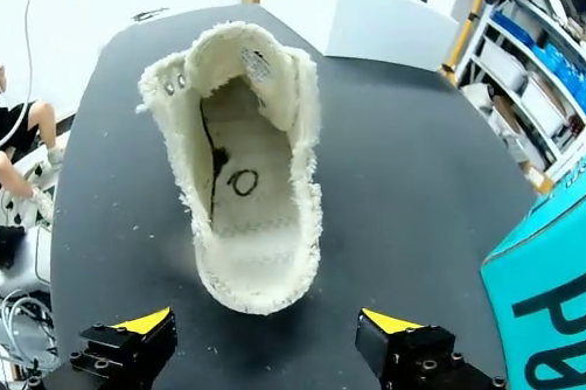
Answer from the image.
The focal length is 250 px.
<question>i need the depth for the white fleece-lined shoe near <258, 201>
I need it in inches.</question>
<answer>6.5 inches</answer>
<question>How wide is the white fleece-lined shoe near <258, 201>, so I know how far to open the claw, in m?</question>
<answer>0.072 metres</answer>
